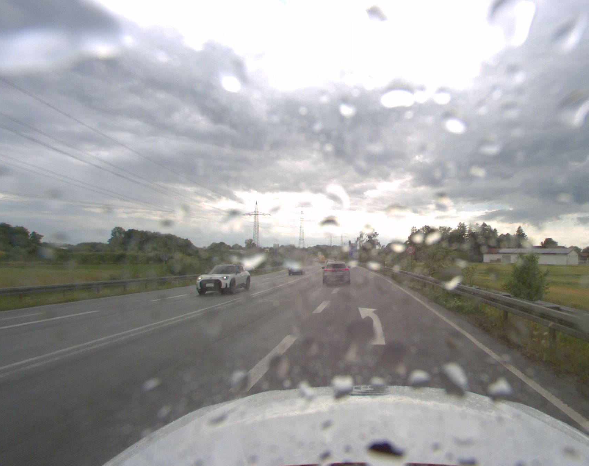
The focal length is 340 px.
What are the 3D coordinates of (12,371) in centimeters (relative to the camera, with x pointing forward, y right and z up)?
(556, -396, -200)

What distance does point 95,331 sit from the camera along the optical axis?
8630 millimetres

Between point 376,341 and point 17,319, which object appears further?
point 17,319

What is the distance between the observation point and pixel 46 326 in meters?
9.71

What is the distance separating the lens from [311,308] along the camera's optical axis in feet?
35.6

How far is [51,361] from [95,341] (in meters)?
1.43

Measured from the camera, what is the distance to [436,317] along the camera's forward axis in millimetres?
7916

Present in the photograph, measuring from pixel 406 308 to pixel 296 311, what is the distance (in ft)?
11.0

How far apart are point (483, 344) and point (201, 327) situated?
627 centimetres

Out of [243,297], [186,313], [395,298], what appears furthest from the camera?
[243,297]

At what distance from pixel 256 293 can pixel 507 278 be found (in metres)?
16.4

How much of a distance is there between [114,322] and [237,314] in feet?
10.2

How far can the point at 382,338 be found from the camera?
6.10 meters

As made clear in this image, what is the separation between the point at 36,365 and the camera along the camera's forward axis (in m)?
5.85

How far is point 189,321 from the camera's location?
9437 millimetres

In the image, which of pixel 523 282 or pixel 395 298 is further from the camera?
pixel 523 282

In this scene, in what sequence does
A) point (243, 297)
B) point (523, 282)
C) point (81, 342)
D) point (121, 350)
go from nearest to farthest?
point (121, 350) < point (81, 342) < point (243, 297) < point (523, 282)

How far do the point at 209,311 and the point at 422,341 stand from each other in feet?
24.1

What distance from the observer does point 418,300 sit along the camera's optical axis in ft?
37.2

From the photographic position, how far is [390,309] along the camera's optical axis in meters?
9.72

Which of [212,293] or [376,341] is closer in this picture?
[376,341]

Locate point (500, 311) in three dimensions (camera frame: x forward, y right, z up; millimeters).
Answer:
(7274, 5028, -1861)

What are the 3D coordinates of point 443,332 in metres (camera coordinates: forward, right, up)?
(6.17, 3.01, -1.96)
